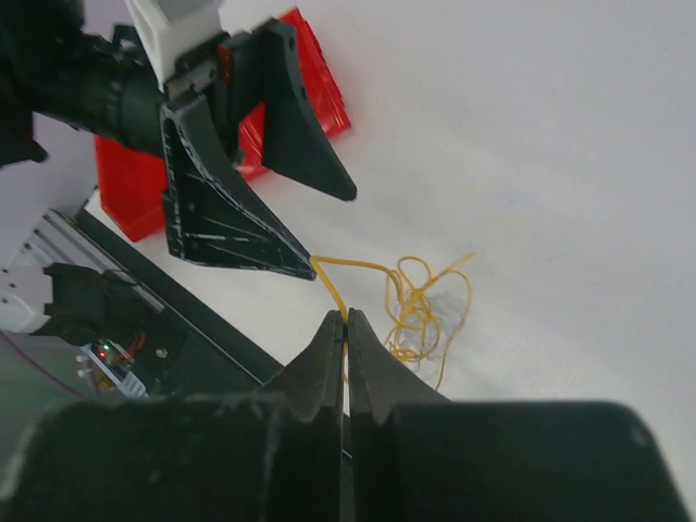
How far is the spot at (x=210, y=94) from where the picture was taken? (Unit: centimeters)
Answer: Estimated at 23.9 cm.
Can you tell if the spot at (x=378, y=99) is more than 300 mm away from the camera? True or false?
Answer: true
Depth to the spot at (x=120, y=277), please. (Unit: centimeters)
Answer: 61.8 cm from the camera.
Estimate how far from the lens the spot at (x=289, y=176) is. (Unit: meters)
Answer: Maybe 0.322 m.
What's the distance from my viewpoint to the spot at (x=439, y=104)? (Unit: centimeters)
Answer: Its depth is about 53.7 cm.
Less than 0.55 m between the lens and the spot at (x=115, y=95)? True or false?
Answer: true
